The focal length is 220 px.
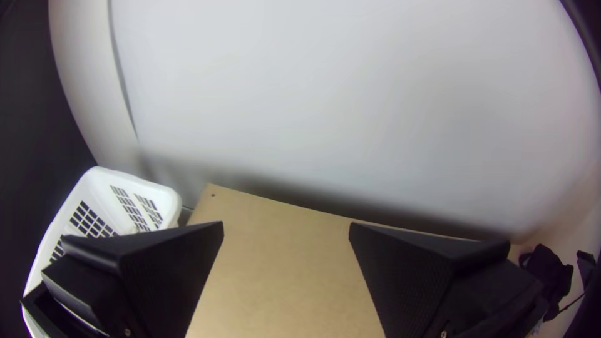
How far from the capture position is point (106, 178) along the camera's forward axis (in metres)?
0.44

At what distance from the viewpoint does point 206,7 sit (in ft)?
0.98

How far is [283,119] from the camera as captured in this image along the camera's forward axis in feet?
1.45

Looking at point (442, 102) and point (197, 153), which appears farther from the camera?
point (197, 153)

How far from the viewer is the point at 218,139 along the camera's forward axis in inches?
20.70

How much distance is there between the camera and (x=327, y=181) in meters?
0.53

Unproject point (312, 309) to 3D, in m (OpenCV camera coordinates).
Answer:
(0.044, 0.224, 0.302)

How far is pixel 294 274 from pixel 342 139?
0.930 ft

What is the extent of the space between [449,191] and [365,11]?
475 mm

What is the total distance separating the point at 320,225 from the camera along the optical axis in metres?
0.42

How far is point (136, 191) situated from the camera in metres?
0.42

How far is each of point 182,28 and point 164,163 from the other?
462 millimetres

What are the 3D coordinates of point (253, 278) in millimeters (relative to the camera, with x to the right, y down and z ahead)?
(-53, 176, 330)

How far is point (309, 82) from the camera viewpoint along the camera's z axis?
373 millimetres

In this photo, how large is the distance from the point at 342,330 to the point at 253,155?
1.414 feet

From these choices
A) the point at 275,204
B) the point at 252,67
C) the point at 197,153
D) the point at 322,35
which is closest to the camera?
the point at 322,35

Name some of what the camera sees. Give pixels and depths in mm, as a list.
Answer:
- white basket [128, 183]: 414 mm
